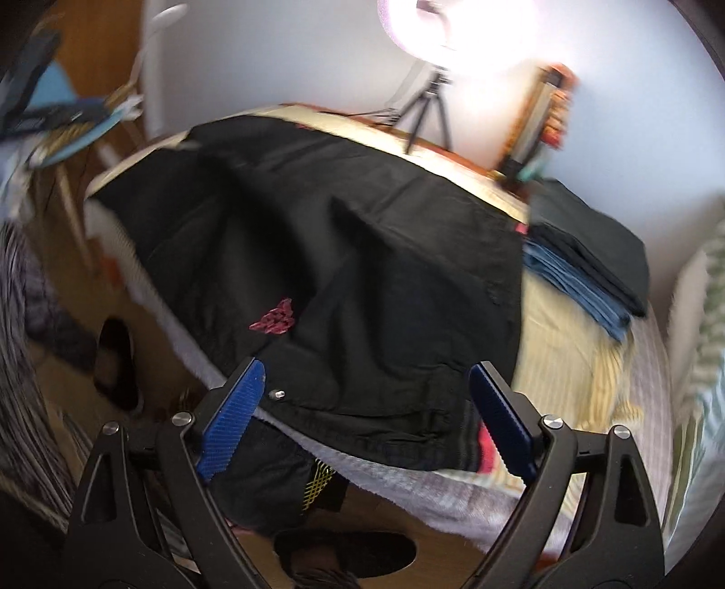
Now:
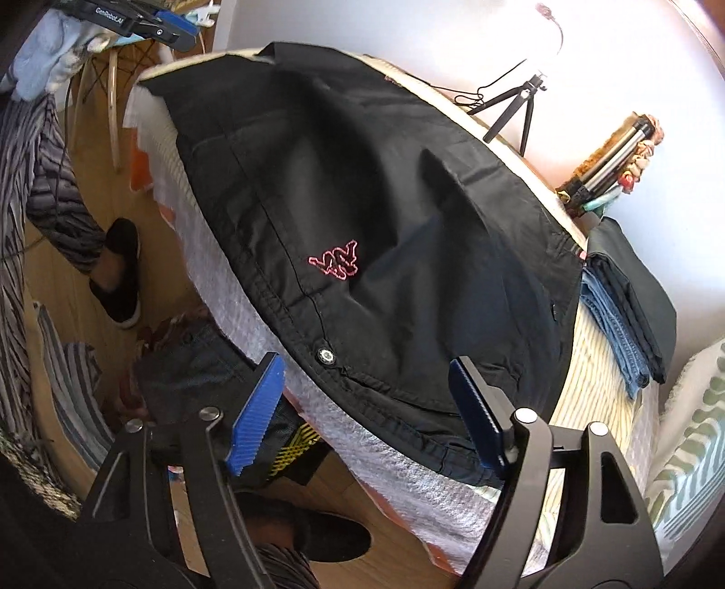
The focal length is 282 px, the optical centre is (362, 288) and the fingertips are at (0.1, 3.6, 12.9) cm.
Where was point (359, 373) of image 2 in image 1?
[305, 401]
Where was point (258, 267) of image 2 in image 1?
[215, 343]
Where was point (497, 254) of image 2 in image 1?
[413, 269]
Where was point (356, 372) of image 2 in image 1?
[303, 401]
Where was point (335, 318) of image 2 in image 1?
[279, 365]
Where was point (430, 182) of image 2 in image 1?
[340, 225]
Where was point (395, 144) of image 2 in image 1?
[303, 203]
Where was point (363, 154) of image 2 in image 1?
[278, 221]
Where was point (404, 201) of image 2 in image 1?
[319, 252]
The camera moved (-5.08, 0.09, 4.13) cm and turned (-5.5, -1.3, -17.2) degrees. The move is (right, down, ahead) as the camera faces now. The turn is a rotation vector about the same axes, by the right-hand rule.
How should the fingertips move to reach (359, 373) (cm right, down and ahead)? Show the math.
Match in image 1: (305, 401)
Lens distortion: too large to triangulate
Depth by eye ≈ 13.9 cm
Right of the camera = (x - centre x) · depth / focal length = (359 - 362) · 13.9 / 282 = -0.1 cm
Down from the camera = (y - centre y) · depth / focal length = (373 - 288) · 13.9 / 282 = 4.2 cm
Offset = (right, down, depth) - fingertips = (-0.1, 4.2, 13.9) - (0.1, 3.6, 12.9) = (-0.2, 0.6, 1.0) cm
Is that point where the fingertips would close? maybe
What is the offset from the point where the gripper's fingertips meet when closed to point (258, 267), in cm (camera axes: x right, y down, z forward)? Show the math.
Match in image 1: (215, 343)
Lens distortion: too large to triangulate
Depth by eye ≈ 14.9 cm
Right of the camera ≈ -5.8 cm
Down from the camera ≈ -1.2 cm
Offset = (right, down, depth) - fingertips = (-5.8, -1.2, 14.9) - (0.1, 3.6, 12.9) = (-5.9, -4.8, 2.0) cm
Is that point where the fingertips would close? no
